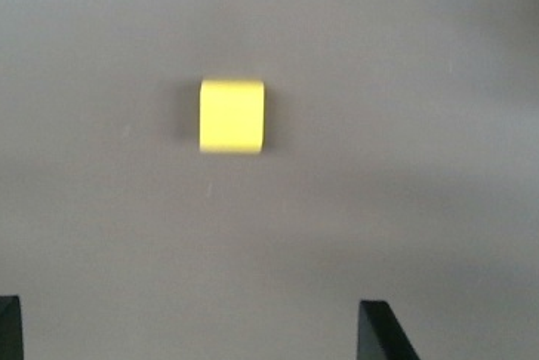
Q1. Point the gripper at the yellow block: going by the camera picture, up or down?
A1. Up.

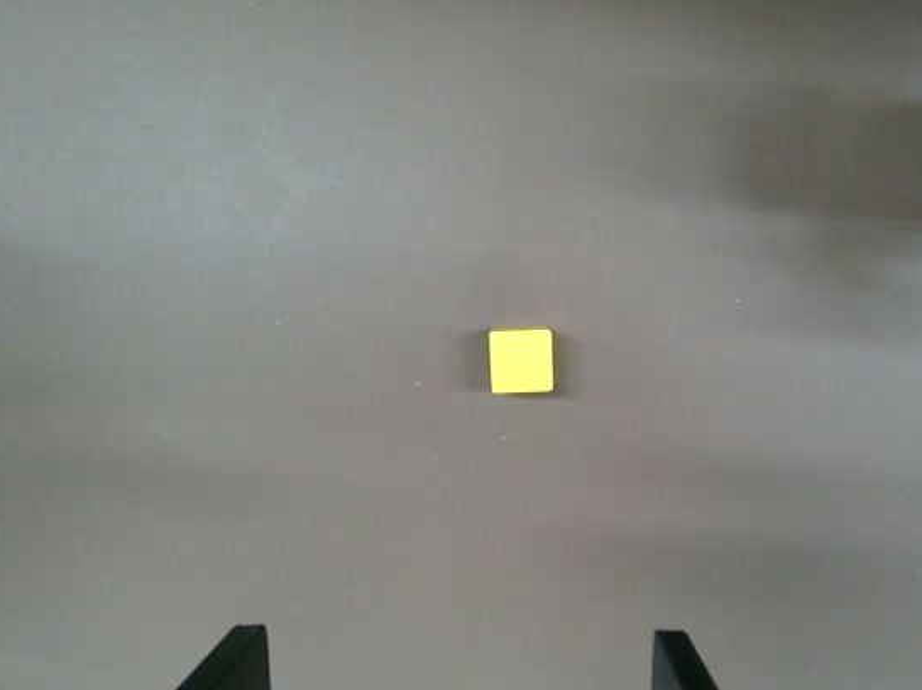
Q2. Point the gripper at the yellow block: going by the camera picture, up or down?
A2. Up.

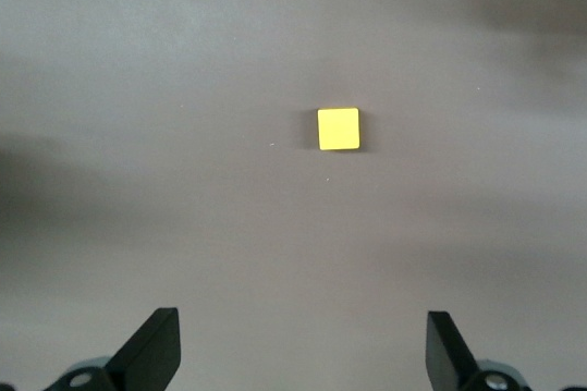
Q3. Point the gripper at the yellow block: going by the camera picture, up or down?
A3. Up.

